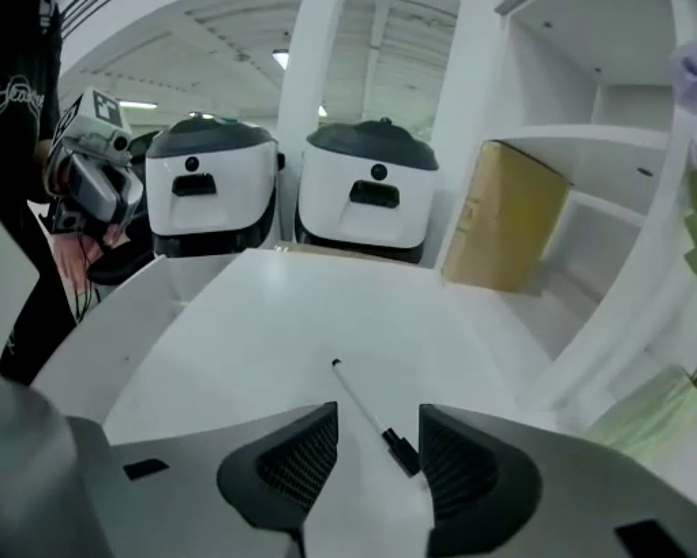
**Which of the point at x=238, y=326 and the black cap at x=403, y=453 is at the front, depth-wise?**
the black cap at x=403, y=453

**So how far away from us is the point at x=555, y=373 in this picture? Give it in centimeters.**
11.3 cm

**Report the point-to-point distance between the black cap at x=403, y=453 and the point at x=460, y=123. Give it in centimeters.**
127.8 cm

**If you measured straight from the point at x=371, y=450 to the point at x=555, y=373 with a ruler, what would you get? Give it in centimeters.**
17.1 cm

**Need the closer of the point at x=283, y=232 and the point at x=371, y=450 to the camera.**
the point at x=371, y=450

